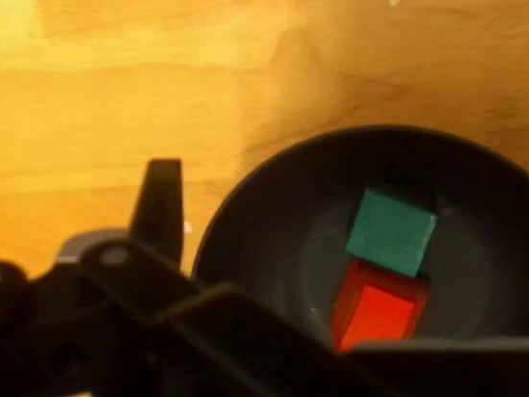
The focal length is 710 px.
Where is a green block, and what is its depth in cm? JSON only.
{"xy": [393, 225], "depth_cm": 32.8}
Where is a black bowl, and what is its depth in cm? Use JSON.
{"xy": [509, 291], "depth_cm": 33.1}
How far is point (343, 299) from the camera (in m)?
0.35
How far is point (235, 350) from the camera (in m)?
0.09
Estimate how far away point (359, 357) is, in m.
0.09
